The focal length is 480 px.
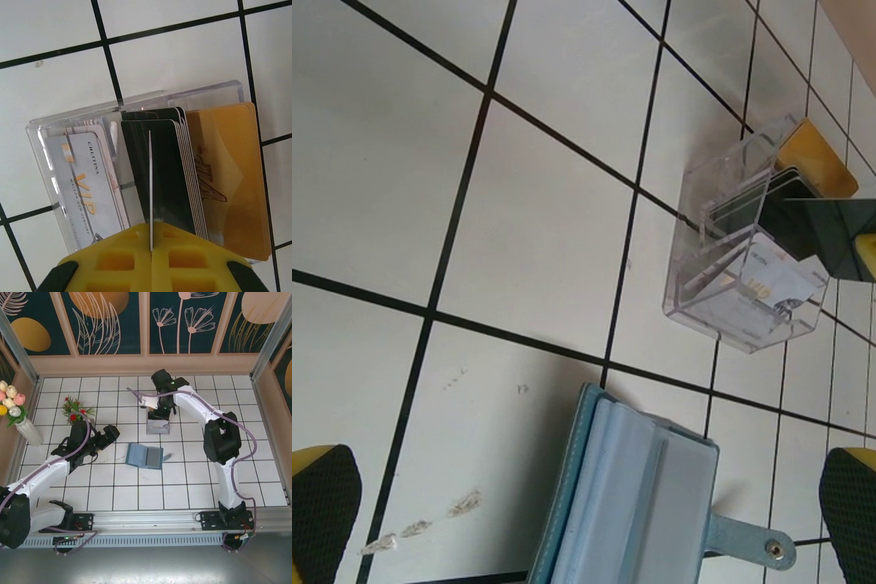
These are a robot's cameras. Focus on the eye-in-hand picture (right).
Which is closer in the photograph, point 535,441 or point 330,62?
point 330,62

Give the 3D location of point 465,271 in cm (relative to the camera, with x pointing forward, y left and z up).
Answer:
(19.7, 4.8, 0.8)

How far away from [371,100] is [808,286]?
10.59 inches

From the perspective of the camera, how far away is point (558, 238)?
0.759ft

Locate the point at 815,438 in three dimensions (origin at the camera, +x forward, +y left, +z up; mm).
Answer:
(420, -204, -129)

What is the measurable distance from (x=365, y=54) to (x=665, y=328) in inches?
7.87

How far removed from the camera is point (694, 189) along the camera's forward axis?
0.304m

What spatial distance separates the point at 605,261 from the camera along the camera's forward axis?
9.92 inches

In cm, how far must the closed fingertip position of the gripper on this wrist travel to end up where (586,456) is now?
11.2

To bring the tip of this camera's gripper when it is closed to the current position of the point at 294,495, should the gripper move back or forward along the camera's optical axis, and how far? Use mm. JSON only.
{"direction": "back", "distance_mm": 19}

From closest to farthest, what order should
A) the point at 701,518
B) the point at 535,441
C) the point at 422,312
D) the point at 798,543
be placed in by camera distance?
the point at 422,312 → the point at 535,441 → the point at 701,518 → the point at 798,543

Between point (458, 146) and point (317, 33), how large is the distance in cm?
6.0

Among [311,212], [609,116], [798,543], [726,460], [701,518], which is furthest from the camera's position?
[798,543]

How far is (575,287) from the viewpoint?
0.780 feet

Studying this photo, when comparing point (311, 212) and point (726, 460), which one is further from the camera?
point (726, 460)

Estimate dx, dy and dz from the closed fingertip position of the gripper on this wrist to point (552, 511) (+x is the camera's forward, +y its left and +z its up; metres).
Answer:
(0.095, 0.014, -0.052)

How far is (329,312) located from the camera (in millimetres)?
162

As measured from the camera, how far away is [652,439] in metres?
0.253

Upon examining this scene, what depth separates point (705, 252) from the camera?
0.277 meters

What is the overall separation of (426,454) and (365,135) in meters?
0.120

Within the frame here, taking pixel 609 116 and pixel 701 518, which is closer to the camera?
pixel 609 116

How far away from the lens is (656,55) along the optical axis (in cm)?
29.0

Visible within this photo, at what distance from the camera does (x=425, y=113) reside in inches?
7.41

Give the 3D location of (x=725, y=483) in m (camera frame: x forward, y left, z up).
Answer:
(0.319, -0.095, -0.128)

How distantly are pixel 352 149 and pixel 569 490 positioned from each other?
0.153 metres

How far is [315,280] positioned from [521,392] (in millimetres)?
95

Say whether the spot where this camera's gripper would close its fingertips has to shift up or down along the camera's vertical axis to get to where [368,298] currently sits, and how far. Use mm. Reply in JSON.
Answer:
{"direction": "up", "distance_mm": 32}
